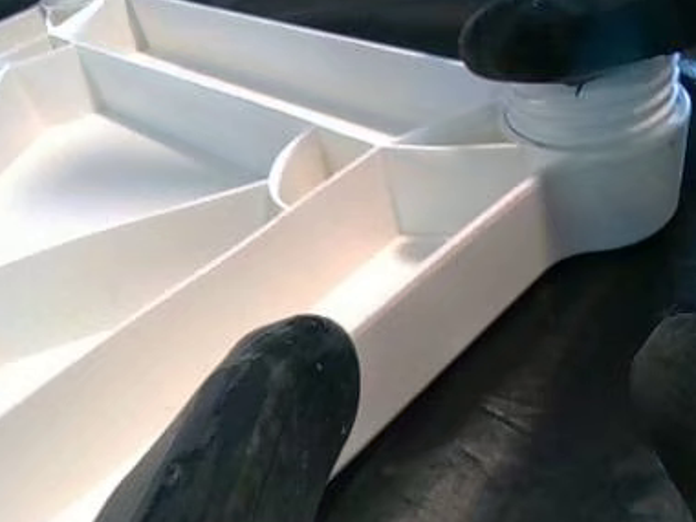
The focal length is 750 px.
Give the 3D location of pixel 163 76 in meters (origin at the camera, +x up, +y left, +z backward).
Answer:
(0.066, 0.064, -0.275)

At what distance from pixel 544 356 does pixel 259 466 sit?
0.366 ft

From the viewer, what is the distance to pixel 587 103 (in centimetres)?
17.1

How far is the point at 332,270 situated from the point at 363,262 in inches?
0.43

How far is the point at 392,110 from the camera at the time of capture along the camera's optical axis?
0.786 feet

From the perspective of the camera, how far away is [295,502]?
7.6 cm

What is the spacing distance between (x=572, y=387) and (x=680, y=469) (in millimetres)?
75

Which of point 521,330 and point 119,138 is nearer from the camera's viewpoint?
point 521,330

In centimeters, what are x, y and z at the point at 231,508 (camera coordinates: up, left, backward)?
(-2.1, 1.0, -6.4)

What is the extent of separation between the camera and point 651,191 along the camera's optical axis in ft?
0.592

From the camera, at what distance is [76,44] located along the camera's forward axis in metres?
0.320

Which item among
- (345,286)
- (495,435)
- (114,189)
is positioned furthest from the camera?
(114,189)

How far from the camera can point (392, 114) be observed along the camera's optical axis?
0.788 ft

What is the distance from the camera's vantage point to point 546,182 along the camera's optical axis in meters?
0.176

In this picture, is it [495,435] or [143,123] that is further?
[143,123]

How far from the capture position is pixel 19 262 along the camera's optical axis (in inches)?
7.83

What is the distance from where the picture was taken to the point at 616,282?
0.180m

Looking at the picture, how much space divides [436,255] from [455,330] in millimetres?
20

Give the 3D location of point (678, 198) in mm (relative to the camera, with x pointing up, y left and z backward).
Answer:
(17, -89, -193)

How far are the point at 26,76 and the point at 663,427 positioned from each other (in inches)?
11.93

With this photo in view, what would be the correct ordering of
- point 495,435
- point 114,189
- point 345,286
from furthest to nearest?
point 114,189
point 345,286
point 495,435

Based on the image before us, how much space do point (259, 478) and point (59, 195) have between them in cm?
23.4
